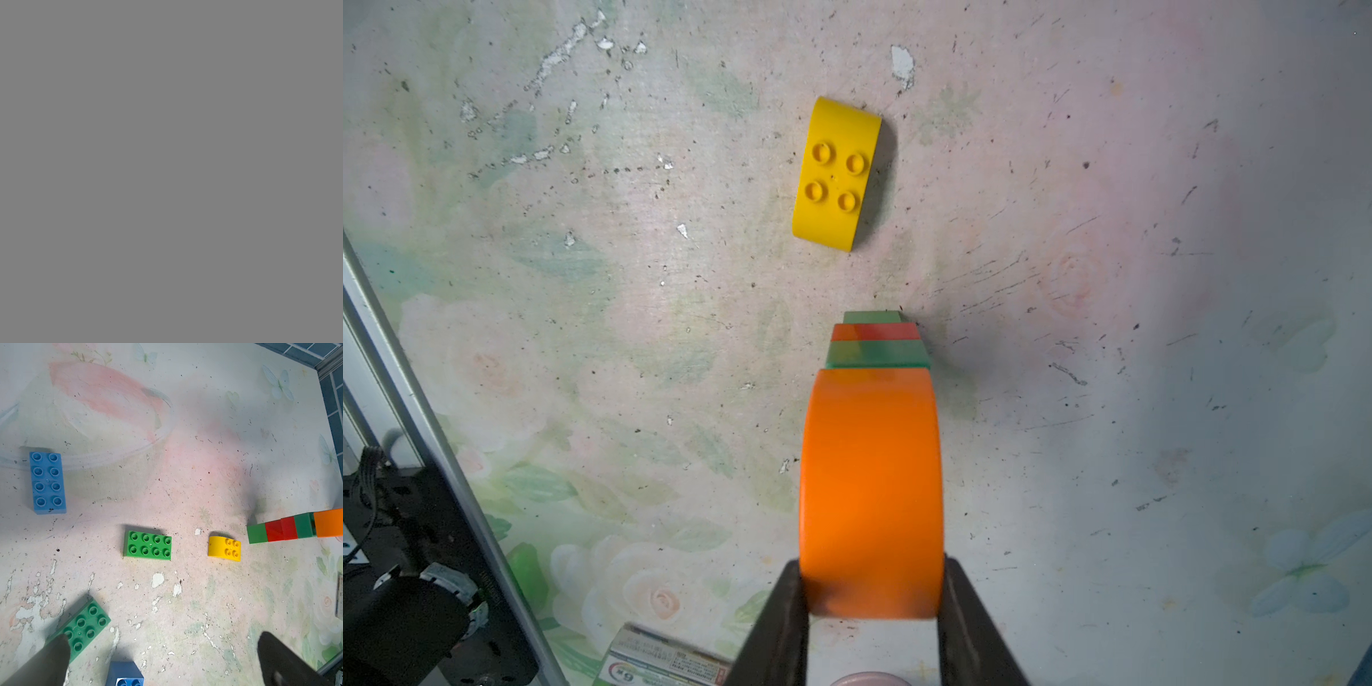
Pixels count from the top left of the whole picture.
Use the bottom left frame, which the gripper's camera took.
* **alignment offset from the gripper axis to the blue oblong brick @ (47, 483):** 13 cm left, 3 cm up
